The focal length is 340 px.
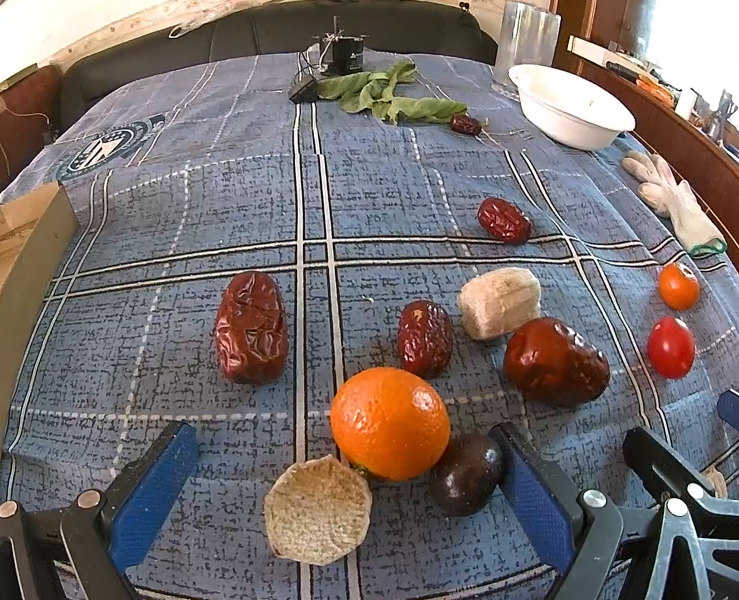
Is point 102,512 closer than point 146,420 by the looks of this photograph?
Yes

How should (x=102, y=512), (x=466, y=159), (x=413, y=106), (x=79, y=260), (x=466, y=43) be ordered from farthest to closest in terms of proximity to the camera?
(x=466, y=43), (x=413, y=106), (x=466, y=159), (x=79, y=260), (x=102, y=512)

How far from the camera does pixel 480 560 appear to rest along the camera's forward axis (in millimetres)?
83

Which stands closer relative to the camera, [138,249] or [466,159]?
[138,249]

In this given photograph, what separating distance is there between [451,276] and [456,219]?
1.79 inches

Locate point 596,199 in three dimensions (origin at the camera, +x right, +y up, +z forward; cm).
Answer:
(17.9, 8.1, 21.7)

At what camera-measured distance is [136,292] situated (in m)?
0.142

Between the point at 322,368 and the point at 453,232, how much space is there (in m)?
0.106

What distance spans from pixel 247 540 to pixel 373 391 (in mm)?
64

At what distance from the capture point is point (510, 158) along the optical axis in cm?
23.5

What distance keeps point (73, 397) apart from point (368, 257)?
0.154 meters

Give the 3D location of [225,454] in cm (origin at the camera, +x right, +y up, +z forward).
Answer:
(-4.9, -5.2, 10.1)

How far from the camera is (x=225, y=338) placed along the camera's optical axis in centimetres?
10.5

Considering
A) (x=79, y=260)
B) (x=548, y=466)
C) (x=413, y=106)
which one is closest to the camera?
(x=548, y=466)

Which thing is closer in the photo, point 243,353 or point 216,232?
point 243,353

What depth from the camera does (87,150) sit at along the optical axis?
0.860ft

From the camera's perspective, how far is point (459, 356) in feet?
0.433

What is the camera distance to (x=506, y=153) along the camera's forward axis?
238mm

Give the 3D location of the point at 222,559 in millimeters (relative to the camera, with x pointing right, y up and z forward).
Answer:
(-45, -81, 77)

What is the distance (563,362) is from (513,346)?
0.020 m

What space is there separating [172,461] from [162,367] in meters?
0.051

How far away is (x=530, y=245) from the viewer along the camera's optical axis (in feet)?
0.590

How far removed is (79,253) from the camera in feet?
0.521
